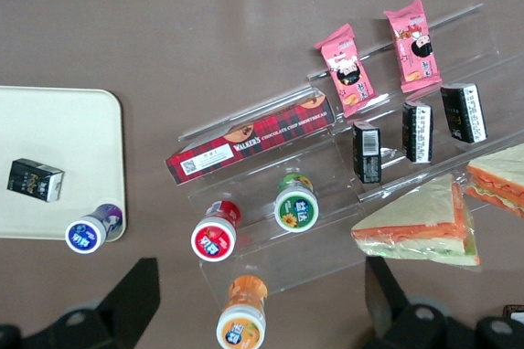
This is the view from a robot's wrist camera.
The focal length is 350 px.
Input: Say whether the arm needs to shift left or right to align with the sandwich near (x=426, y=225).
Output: It's right for the sandwich near (x=426, y=225).
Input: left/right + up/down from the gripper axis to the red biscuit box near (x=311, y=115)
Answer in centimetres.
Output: It's 4.0 cm right and 4.4 cm up in the gripper's frame.
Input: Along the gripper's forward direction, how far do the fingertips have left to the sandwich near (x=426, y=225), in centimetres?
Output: About 21.6 cm along the axis.
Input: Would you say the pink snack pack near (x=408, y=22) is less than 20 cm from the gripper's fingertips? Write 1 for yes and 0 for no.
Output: 0
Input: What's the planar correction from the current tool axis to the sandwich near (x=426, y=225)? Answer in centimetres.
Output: To line the gripper up with the sandwich near (x=426, y=225) in its own frame, it should move 15.8 cm right and 6.7 cm down.
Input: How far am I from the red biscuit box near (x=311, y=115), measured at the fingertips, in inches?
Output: The gap is 13.0 in.
